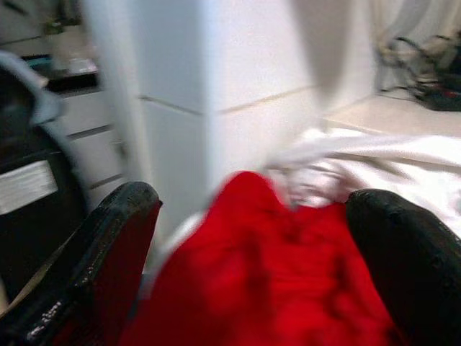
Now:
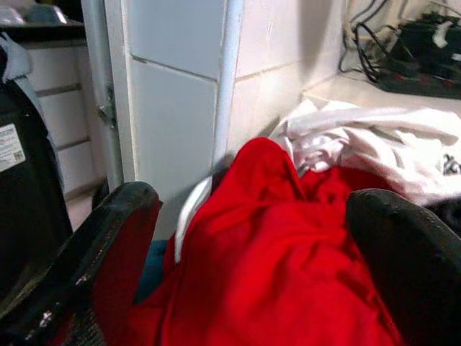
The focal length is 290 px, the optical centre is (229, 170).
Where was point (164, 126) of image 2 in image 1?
[168, 159]
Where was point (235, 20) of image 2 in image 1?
[213, 56]
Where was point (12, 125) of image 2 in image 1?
[45, 161]
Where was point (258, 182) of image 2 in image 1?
[239, 218]
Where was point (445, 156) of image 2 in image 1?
[458, 191]
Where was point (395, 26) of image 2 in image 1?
[452, 34]
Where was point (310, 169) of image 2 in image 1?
[299, 203]
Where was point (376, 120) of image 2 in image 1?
[366, 151]
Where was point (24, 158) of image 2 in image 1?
[54, 190]
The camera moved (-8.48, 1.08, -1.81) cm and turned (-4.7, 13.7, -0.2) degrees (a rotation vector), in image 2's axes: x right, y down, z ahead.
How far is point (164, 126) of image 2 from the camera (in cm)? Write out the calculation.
Match in image 1: (168, 159)
Lens distortion: small
With the camera's turn undone = (168, 159) rotated by (4.7, -13.7, 0.2) degrees = (90, 133)
Parallax in x = 90 - 164 = -74 px
Pixels from centre = 90 - 229 = -139 px
Depth = (focal length * move right - pixels from centre * move ahead) / parallax = (290 * (-8.48) - (-139) * (-1.81)) / (-74) = (-2459.2 - 251.59) / (-74) = -2710.79 / (-74) = 36.6 cm
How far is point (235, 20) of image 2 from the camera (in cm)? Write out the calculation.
Match in image 1: (213, 56)
Lens distortion: small
With the camera's turn undone = (213, 56) rotated by (4.7, -13.7, 0.2) degrees = (140, 21)
Parallax in x = 140 - 235 = -95 px
Pixels from centre = 140 - 229 = -89 px
Depth = (focal length * move right - pixels from centre * move ahead) / parallax = (290 * (-8.48) - (-89) * (-1.81)) / (-95) = (-2459.2 - 161.09) / (-95) = -2620.29 / (-95) = 27.6 cm
